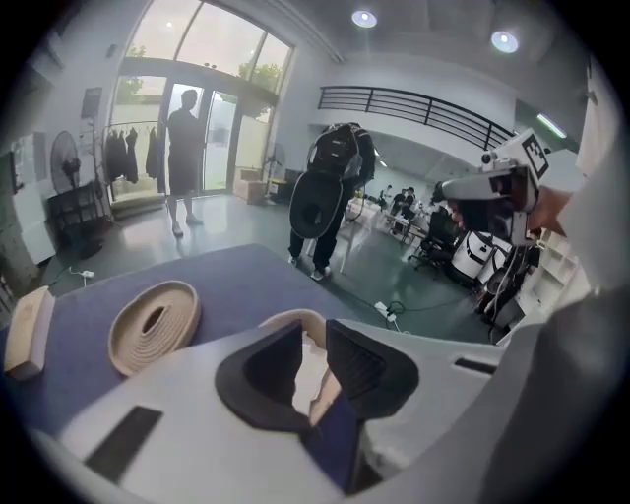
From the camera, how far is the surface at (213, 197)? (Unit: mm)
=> 2927 mm.
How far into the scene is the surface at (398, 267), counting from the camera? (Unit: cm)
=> 227 cm.
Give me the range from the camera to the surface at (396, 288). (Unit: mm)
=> 1755 mm.
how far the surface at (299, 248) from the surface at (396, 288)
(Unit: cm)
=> 134 cm.
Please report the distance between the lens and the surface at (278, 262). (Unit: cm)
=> 46 cm.
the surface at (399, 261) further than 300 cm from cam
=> No.
